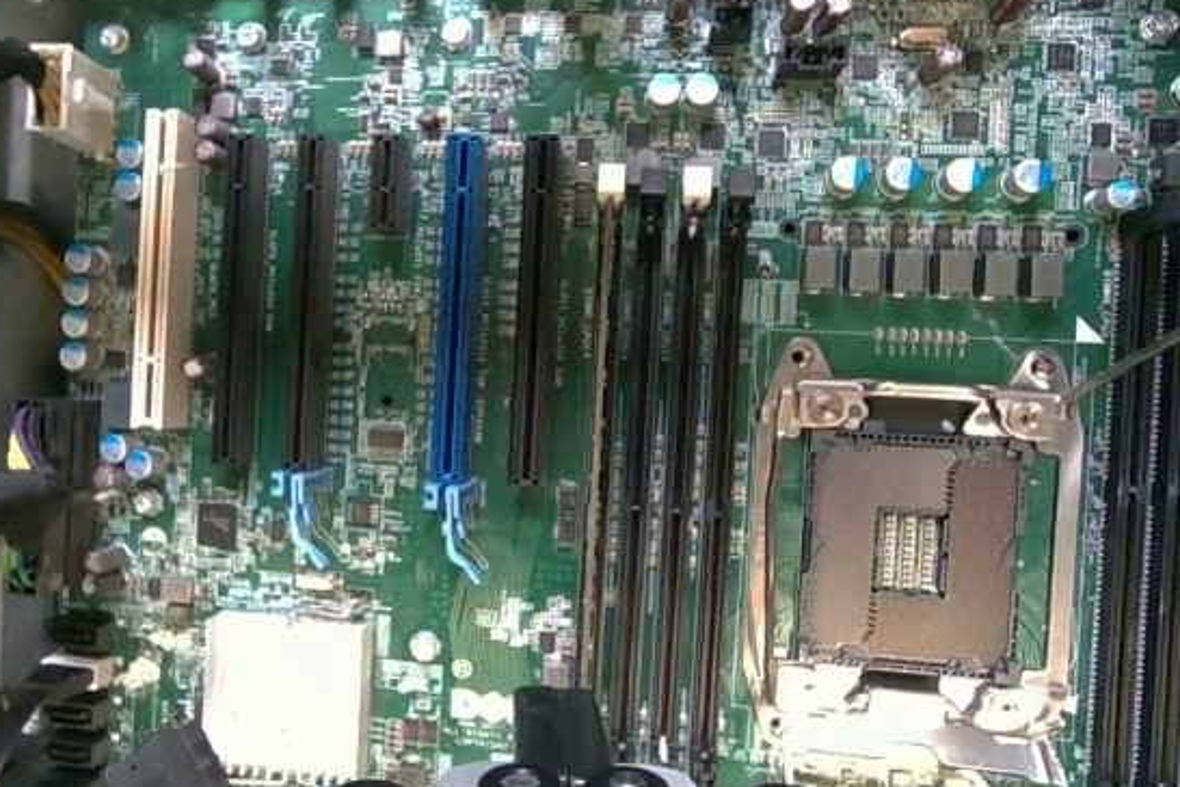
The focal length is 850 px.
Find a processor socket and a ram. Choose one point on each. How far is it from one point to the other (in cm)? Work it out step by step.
Processor socket: at (910, 535), depth ~ 21.1 cm
Ram: at (608, 472), depth ~ 22.2 cm
Difference in the image plane ~ 7.6 cm
Depth difference = 22.2 - 21.1 = 1.1 cm
Distance = sqrt(difference in the image plane**2 + depth difference**2) = sqrt(7.6**2 + 1.1**2) = 7.7 cm
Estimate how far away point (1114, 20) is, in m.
0.204
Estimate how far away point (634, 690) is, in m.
0.220
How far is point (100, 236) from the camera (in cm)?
24.5
